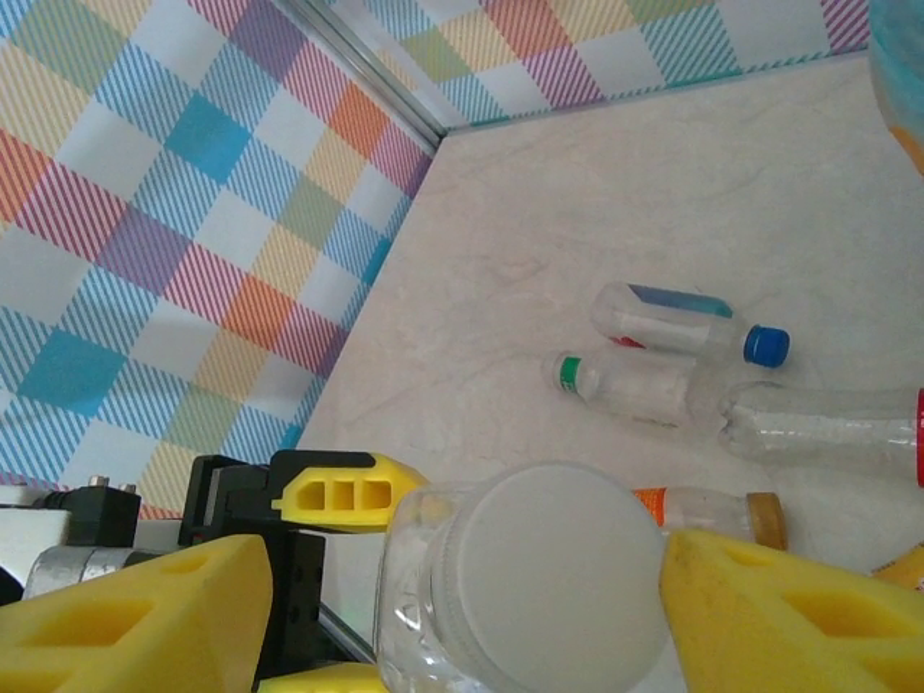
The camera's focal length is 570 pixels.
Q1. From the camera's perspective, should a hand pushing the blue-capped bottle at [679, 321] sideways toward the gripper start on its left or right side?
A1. Right

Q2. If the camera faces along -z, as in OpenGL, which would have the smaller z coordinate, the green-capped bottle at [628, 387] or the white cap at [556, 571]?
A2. The green-capped bottle

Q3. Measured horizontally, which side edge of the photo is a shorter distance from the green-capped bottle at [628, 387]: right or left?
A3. Right

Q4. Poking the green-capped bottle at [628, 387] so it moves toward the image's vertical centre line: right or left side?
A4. Right

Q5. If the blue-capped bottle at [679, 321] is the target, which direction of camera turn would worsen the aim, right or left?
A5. Left

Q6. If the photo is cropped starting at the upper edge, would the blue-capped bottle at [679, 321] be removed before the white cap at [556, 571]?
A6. Yes

